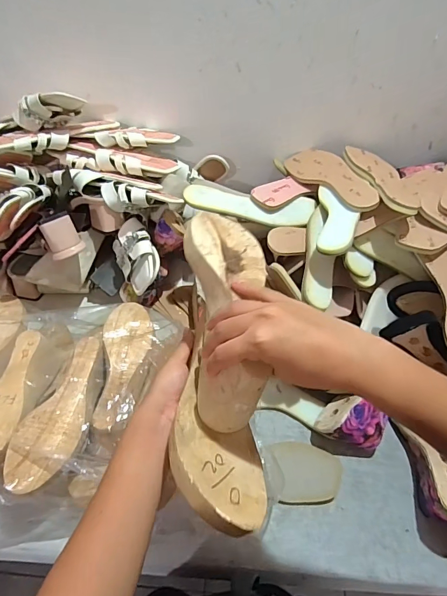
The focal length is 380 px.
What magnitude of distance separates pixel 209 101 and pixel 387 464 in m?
0.703

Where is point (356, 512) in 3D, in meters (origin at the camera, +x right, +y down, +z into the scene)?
(0.192, 0.311, 0.551)

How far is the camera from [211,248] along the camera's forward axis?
378 millimetres

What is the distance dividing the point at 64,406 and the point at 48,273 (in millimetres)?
269

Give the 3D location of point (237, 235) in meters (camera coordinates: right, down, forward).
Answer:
(0.015, -0.067, 0.404)

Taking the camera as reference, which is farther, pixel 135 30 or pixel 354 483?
pixel 135 30

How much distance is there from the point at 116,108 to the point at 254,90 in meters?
0.271

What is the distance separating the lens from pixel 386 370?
27.4 cm

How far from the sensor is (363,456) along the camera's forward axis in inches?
23.58

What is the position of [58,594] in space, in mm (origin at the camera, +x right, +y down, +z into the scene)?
(-129, 232, 298)

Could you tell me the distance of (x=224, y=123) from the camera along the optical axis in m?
0.747

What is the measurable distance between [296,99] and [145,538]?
2.336 ft

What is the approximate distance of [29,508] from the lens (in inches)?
20.12

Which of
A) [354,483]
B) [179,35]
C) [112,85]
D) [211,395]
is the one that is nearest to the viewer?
[211,395]

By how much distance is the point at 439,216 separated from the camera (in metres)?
0.595

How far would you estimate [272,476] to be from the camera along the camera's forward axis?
555 mm

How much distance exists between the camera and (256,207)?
0.669m

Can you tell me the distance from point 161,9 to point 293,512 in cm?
81.2

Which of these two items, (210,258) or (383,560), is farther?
(383,560)

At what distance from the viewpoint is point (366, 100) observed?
0.687 metres

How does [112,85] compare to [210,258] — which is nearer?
[210,258]

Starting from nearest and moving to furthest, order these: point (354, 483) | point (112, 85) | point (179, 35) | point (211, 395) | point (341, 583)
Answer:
point (211, 395) → point (341, 583) → point (354, 483) → point (179, 35) → point (112, 85)

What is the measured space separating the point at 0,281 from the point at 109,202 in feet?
0.880
